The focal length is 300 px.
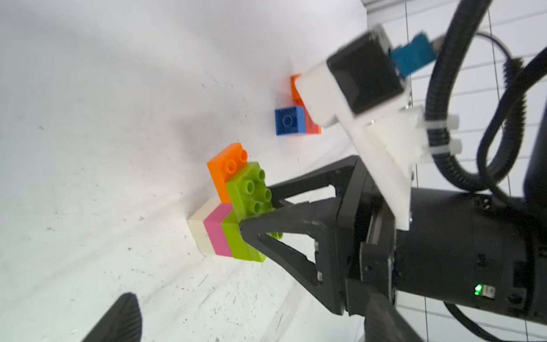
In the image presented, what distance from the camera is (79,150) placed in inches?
7.03

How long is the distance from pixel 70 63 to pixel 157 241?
0.129 m

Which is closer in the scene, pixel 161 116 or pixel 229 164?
pixel 229 164

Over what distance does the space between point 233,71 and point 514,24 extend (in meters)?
0.666

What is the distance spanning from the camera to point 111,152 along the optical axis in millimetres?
197

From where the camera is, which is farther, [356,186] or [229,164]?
[229,164]

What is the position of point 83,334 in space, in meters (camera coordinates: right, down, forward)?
(-0.113, 0.090, 0.182)

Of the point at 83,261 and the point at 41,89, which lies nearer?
the point at 41,89

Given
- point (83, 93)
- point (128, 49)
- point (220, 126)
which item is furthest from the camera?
point (220, 126)

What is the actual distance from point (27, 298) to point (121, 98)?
121 millimetres

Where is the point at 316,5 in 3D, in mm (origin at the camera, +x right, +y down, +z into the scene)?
(74, -268, 499)

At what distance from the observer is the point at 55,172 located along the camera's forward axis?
0.549 ft

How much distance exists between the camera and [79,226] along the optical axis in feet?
0.588

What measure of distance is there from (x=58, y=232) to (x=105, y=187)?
0.115 feet

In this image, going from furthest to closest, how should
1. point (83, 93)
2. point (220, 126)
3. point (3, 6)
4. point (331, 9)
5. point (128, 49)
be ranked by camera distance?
point (331, 9), point (220, 126), point (128, 49), point (83, 93), point (3, 6)

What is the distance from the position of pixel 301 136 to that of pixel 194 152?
208mm

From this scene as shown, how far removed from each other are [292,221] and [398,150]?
0.224 feet

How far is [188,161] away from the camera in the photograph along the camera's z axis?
25.4 cm

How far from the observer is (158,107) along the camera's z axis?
0.747 feet

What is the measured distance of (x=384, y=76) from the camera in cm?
13.2

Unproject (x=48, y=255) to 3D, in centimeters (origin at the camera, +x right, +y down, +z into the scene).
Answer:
(-12.5, 4.4, 16.6)

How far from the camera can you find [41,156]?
16.1cm

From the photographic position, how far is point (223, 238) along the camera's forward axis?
0.237 m
